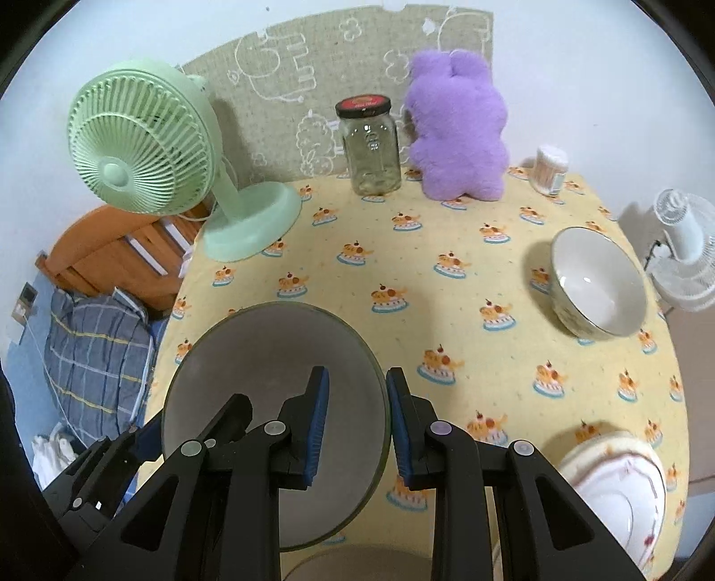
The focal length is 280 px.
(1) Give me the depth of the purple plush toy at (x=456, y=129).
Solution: It's about 27.1 centimetres away.
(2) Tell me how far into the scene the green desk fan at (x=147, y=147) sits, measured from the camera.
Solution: The depth is 16.3 centimetres.
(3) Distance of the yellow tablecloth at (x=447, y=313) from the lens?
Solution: I'd say 26.8 centimetres.
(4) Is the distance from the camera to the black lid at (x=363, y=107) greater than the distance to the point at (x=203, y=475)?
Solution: Yes
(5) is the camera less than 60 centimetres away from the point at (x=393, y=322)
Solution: Yes
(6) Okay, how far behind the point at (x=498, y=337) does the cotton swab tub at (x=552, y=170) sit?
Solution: Around 5.2 centimetres, I think.
